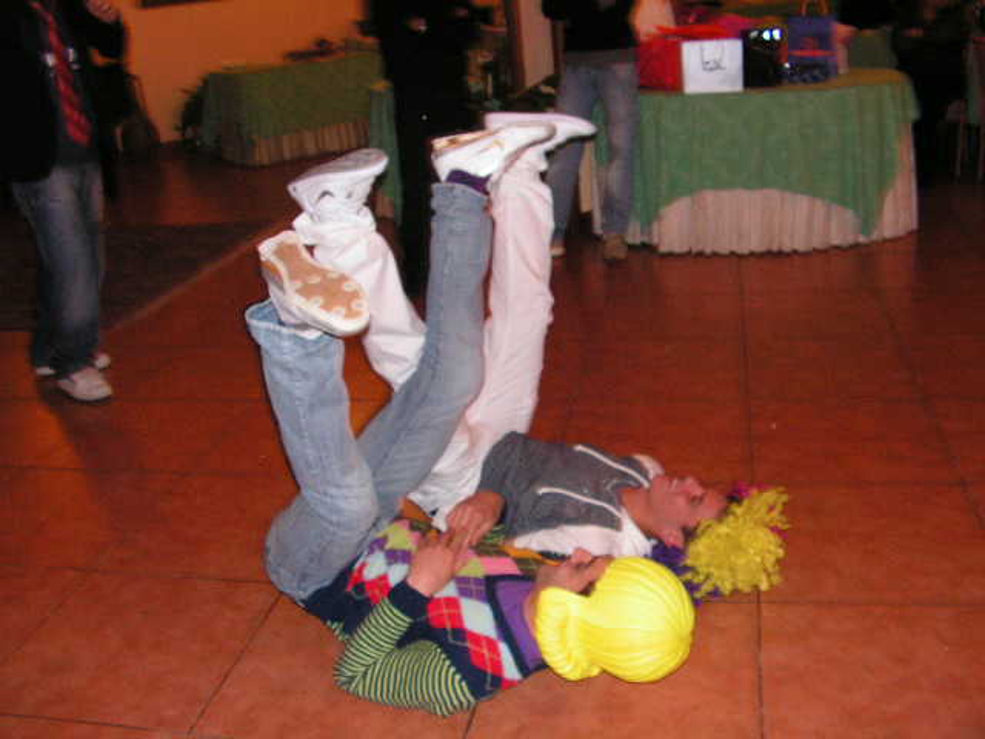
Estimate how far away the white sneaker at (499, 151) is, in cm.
202.1
